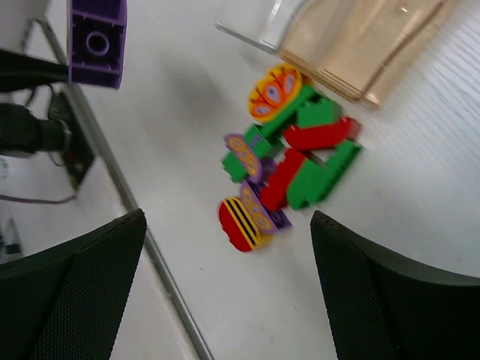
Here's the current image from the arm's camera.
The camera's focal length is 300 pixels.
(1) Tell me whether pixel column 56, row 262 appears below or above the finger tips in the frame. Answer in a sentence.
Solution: Pixel column 56, row 262 appears below the finger tips in the frame.
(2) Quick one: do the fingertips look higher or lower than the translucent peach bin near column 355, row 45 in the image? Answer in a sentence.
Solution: The fingertips are lower in the image.
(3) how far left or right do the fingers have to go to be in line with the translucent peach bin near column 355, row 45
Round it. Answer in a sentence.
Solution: To line the gripper up with the translucent peach bin near column 355, row 45, it needs to move 11 cm right.
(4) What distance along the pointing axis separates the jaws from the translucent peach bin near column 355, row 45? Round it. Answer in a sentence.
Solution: To be level with the translucent peach bin near column 355, row 45, the gripper must still advance 18 cm.
